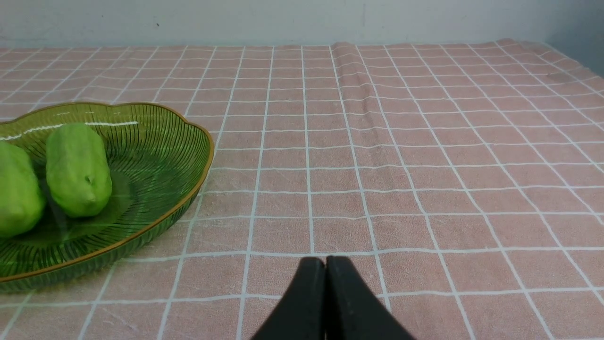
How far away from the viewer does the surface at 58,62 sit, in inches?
That's 25.8 in.
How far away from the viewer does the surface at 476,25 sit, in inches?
That's 28.8 in.
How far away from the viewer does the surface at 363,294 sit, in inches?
That's 3.6 in.
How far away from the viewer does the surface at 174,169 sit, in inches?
That's 16.0 in.
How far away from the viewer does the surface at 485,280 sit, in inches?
That's 11.9 in.
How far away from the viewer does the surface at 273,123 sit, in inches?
That's 19.7 in.
